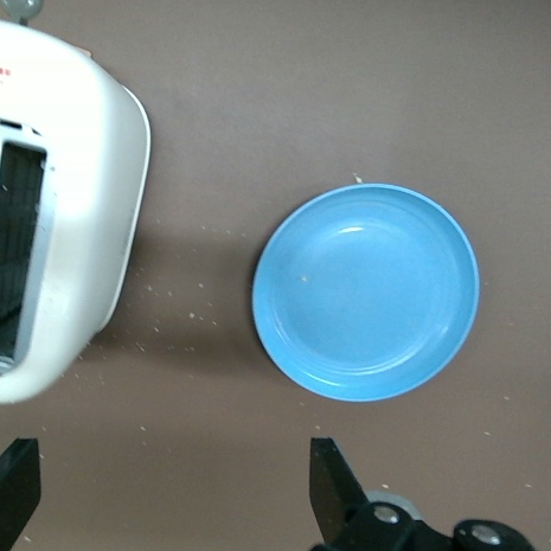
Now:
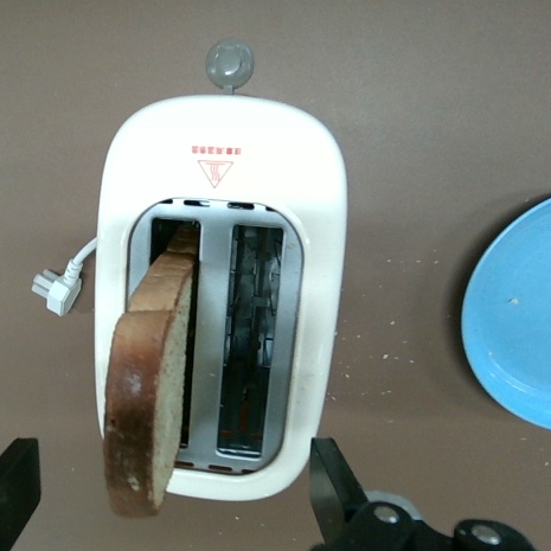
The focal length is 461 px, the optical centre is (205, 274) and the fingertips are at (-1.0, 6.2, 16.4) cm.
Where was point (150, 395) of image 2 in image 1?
out of view
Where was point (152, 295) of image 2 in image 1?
out of view
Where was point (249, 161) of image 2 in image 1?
[18, 84]
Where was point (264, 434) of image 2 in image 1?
[17, 341]
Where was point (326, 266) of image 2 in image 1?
[84, 194]
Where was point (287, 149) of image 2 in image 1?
[53, 80]
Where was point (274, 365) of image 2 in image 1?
[29, 277]
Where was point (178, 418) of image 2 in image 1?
out of view
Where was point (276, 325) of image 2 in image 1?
[34, 239]
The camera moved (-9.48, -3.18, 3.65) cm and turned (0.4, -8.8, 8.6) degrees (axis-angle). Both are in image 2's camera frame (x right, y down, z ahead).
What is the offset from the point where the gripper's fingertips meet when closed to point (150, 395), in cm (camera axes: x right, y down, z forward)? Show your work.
Match in image 1: out of view, so can't triangulate
Estimated depth ≈ 16.8 cm
Right of the camera = (x - centre x) · depth / focal length = (150 - 205) · 16.8 / 461 = -2.0 cm
Down from the camera = (y - centre y) · depth / focal length = (395 - 274) · 16.8 / 461 = 4.4 cm
From the fingertips = (right, down, depth) - fingertips = (-2.0, 4.4, 16.8) - (-1.0, 6.2, 16.4) = (-1.0, -1.8, 0.4) cm
Between the fingers? maybe
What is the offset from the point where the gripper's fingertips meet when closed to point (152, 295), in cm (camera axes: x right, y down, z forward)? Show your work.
Match in image 1: out of view, so can't triangulate
Estimated depth ≈ 19.4 cm
Right of the camera = (x - centre x) · depth / focal length = (152 - 205) · 19.4 / 461 = -2.2 cm
Down from the camera = (y - centre y) · depth / focal length = (295 - 274) · 19.4 / 461 = 0.9 cm
From the fingertips = (right, down, depth) - fingertips = (-2.2, 0.9, 19.4) - (-1.0, 6.2, 16.4) = (-1.2, -5.3, 3.0) cm
Between the fingers? no
